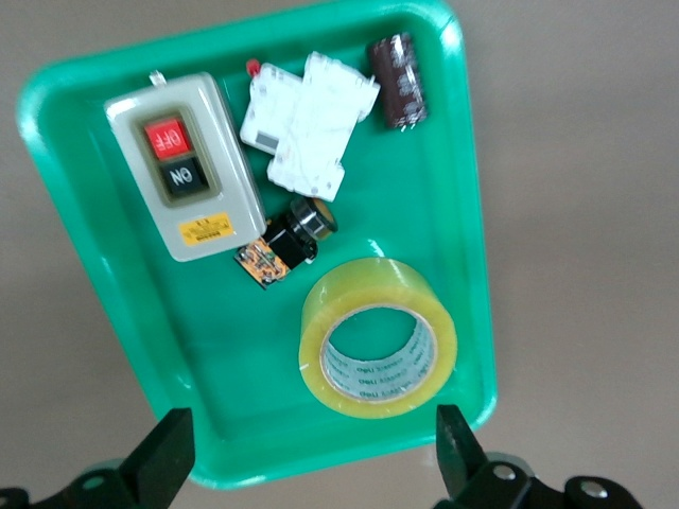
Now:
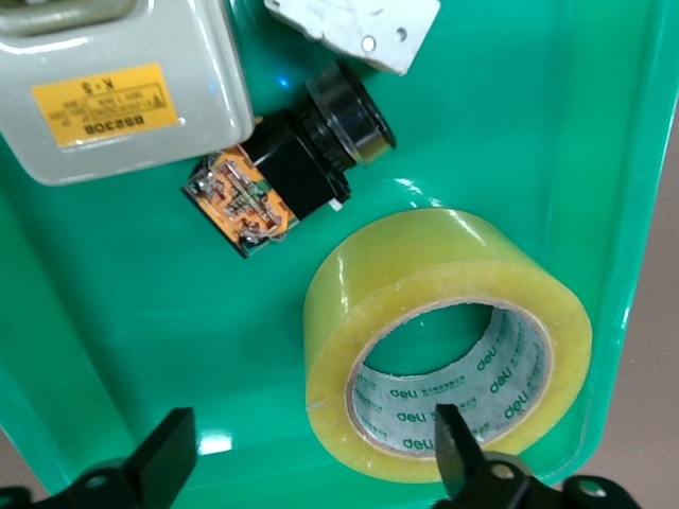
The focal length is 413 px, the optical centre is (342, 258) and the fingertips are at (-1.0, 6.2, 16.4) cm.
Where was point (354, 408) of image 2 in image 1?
[327, 369]
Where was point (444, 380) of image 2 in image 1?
[391, 361]
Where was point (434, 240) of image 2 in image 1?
[362, 275]
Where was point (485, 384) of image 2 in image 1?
[412, 360]
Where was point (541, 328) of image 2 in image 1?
[423, 319]
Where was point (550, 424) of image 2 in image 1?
[444, 378]
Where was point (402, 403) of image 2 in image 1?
[363, 374]
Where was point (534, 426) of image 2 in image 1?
[435, 380]
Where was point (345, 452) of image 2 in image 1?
[324, 396]
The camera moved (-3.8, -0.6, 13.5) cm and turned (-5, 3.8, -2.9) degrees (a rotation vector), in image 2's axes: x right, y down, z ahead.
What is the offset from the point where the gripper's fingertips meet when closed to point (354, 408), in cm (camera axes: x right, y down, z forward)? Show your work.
In image 1: (327, 369)
Lens distortion: small
Without the rotation = (327, 369) rotated by (5, -3.8, 2.9) degrees = (295, 330)
Shift in y = 330 - 408 = -78 px
Pixels from centre = 330 - 258 = 72 px
Depth = (focal length · move down - pixels from centre · move ahead) / shift = (413 · (-0.6) - 72 · 13.5) / (-78) = (-247.8 - 972) / (-78) = -1219.8 / (-78) = 15.6 cm
Right of the camera = (x - centre x) · depth / focal length = (354 - 342) · 15.6 / 413 = 0.5 cm
Down from the camera = (y - centre y) · depth / focal length = (408 - 258) · 15.6 / 413 = 5.7 cm
Offset = (right, down, depth) - fingertips = (0.5, 5.7, 15.6) - (-1.0, 6.2, 16.4) = (1.5, -0.5, -0.8) cm
Between the fingers? yes
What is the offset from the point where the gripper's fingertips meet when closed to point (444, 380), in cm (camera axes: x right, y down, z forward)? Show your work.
In image 1: (391, 361)
Lens distortion: small
Without the rotation = (391, 361) rotated by (5, -3.8, 2.9) degrees = (359, 325)
Shift in x = 359 - 444 = -85 px
Pixels from centre = 359 - 342 = 17 px
Depth = (focal length · move right - pixels from centre · move ahead) / shift = (413 · (-3.8) - 17 · 13.5) / (-85) = (-1569.4 - 229.5) / (-85) = -1798.9 / (-85) = 21.2 cm
Right of the camera = (x - centre x) · depth / focal length = (444 - 342) · 21.2 / 413 = 5.2 cm
Down from the camera = (y - centre y) · depth / focal length = (380 - 258) · 21.2 / 413 = 6.3 cm
Offset = (right, down, depth) - fingertips = (5.2, 6.3, 21.2) - (-1.0, 6.2, 16.4) = (6.2, 0.1, 4.8) cm
Between the fingers? no
